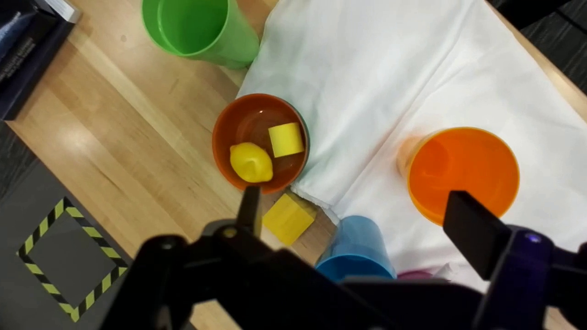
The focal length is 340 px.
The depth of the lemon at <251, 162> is 0.403 m.
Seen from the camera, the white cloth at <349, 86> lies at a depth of 0.425 m.
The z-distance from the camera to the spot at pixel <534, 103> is 0.396 m.
